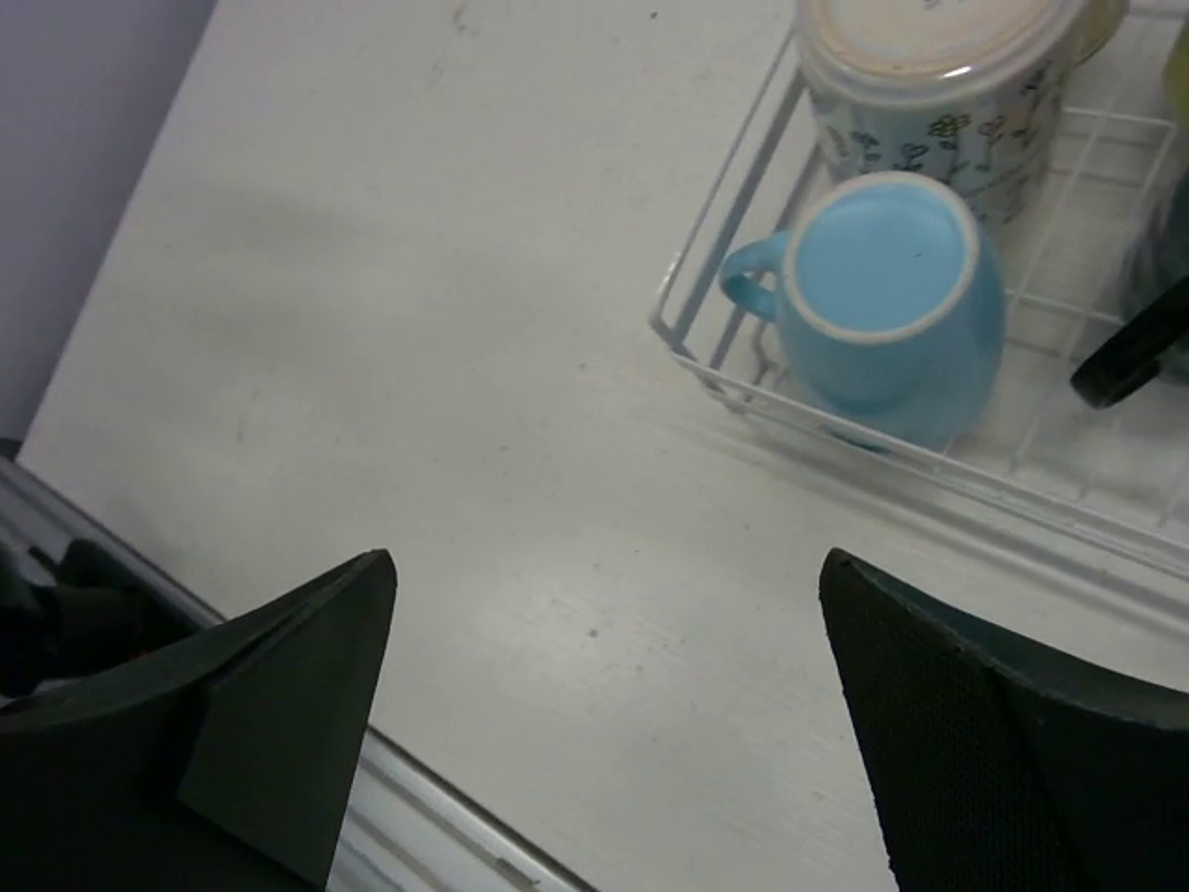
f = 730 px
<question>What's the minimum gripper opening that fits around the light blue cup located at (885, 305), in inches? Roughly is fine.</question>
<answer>About 3 inches</answer>
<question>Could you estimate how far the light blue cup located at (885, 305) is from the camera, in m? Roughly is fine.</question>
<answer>About 0.22 meters</answer>
